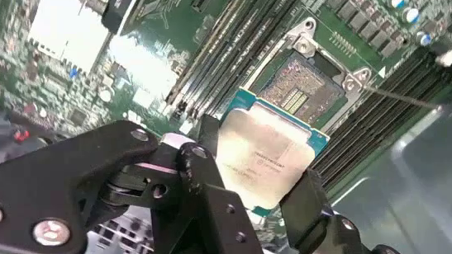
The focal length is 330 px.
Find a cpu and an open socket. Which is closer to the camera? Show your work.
Cpu: at (262, 163), depth ≈ 14.3 cm
Open socket: at (306, 87), depth ≈ 24.5 cm
Compare the depths: 14.3 < 24.5
Closer: cpu
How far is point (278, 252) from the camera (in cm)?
33.4
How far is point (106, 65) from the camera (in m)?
0.241
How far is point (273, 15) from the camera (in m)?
0.220
